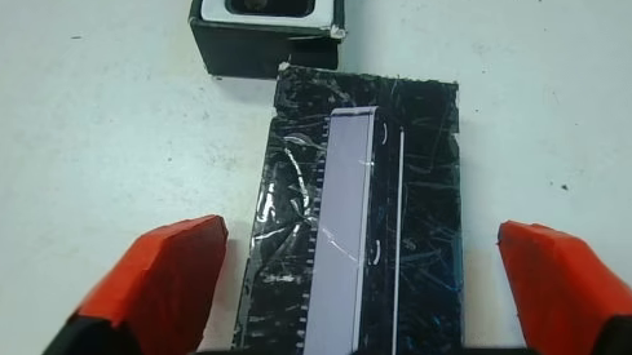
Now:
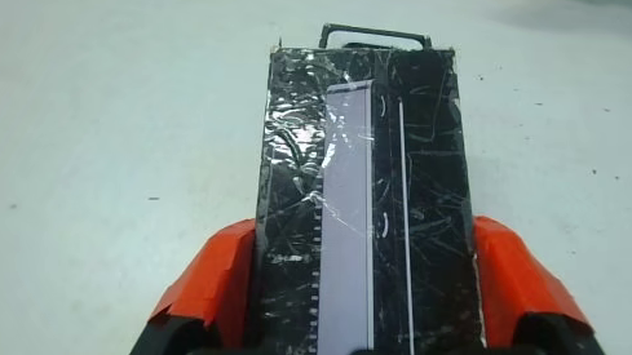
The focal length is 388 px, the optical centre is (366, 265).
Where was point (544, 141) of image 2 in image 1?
out of view
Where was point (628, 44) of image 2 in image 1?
out of view
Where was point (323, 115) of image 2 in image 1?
moved
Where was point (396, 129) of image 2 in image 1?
moved
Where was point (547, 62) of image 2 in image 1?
out of view
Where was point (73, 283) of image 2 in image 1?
[17, 116]
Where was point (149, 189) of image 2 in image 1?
[74, 29]
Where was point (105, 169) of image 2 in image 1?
[32, 15]
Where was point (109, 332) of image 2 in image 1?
[55, 154]
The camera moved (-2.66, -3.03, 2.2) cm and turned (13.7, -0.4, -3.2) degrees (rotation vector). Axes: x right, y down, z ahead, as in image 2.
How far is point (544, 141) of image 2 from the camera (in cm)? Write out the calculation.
Same point in image 1: out of view, so can't triangulate
Depth ≈ 17.7 cm
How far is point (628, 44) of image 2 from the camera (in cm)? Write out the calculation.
Same point in image 1: out of view, so can't triangulate
Depth ≈ 23.5 cm
